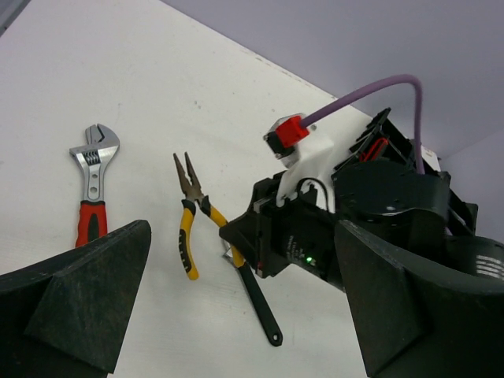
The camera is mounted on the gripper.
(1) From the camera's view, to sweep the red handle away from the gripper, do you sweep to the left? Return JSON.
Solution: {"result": "yes"}
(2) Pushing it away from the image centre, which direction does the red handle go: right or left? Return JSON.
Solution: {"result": "left"}
